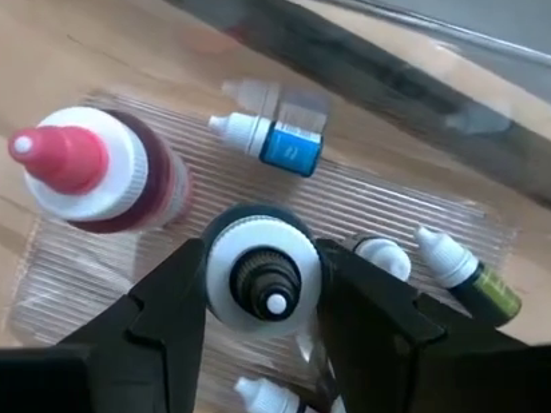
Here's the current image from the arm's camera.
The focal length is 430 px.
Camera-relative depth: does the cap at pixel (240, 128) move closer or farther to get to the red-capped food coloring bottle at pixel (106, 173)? closer
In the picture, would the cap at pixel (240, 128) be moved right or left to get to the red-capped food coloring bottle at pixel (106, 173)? left
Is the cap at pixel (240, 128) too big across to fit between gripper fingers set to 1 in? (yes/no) no
